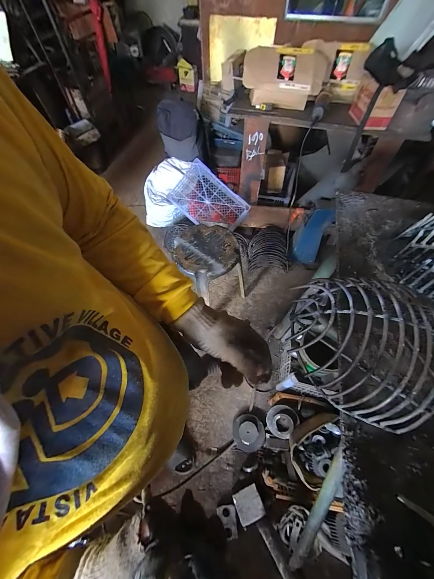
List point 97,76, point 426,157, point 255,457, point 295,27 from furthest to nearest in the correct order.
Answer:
point 97,76 → point 295,27 → point 426,157 → point 255,457

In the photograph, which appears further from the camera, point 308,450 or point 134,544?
point 308,450

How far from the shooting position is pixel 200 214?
135.6cm

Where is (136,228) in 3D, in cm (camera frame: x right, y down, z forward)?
(-11.3, -8.6, 32.6)

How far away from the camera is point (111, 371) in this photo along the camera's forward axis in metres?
0.221

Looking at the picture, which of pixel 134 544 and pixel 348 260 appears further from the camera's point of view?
pixel 348 260

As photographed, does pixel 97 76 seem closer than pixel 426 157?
No

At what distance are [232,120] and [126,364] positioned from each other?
1897 millimetres

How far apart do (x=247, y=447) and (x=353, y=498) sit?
87.8cm

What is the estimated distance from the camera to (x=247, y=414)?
1097mm

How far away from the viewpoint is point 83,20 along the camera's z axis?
1.685 meters

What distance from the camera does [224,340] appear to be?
30.8 cm

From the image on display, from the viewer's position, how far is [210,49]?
1.687 meters

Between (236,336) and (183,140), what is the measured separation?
1.541 meters

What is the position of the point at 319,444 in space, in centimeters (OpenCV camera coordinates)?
(39.3, 59.6, 88.4)

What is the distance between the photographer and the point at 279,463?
37.75 inches

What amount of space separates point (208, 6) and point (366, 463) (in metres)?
2.459

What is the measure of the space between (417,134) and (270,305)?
102.8 centimetres

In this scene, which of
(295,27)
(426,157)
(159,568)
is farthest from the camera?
(295,27)

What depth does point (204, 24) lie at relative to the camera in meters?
1.678

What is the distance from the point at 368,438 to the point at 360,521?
9.8cm

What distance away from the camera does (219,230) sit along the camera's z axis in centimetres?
117.7

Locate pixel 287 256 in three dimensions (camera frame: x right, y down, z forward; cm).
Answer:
(47.0, -21.8, 153.1)
